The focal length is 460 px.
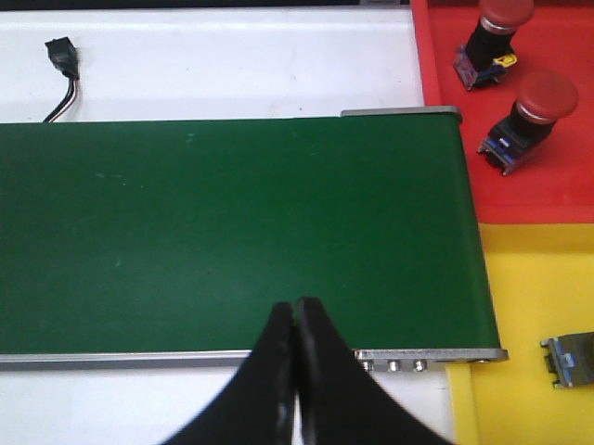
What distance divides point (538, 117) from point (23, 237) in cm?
33.1

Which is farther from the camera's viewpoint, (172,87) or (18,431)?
(172,87)

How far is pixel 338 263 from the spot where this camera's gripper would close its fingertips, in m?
0.149

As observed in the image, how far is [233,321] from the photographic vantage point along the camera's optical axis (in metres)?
0.251

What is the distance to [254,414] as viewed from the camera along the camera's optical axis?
0.221ft

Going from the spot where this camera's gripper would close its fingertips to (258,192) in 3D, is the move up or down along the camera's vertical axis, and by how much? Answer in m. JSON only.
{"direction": "up", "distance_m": 0.044}

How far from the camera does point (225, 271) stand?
26.4 cm

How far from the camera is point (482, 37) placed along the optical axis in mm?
356

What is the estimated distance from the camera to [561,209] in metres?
0.314

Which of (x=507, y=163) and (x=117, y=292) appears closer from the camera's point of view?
(x=117, y=292)

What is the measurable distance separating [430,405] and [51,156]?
29.1 centimetres

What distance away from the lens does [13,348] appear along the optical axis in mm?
248

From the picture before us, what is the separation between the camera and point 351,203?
0.280m

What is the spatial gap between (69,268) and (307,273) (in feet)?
0.454

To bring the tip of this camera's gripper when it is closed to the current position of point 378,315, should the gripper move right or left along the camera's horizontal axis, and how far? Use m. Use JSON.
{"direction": "right", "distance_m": 0.043}

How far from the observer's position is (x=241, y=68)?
16.30 inches

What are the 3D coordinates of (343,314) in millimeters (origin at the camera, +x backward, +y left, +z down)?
(-251, -27, 57)

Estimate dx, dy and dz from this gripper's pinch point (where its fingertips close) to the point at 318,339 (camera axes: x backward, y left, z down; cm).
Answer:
(2.5, -0.2, -0.6)

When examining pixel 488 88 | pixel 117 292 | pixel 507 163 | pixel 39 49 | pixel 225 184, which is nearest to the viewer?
pixel 117 292

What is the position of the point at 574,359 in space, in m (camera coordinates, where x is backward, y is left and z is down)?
(-0.283, -0.172, 0.090)

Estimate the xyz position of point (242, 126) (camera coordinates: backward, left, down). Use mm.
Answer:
(-303, 34, -57)

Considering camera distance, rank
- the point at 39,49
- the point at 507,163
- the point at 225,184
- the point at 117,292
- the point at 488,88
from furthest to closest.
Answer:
the point at 39,49 → the point at 488,88 → the point at 507,163 → the point at 225,184 → the point at 117,292

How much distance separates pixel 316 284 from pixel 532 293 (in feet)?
0.540

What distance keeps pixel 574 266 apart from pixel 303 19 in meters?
0.312

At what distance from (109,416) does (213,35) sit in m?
0.329

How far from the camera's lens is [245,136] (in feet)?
0.986

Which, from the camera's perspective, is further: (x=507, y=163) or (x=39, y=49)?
(x=39, y=49)
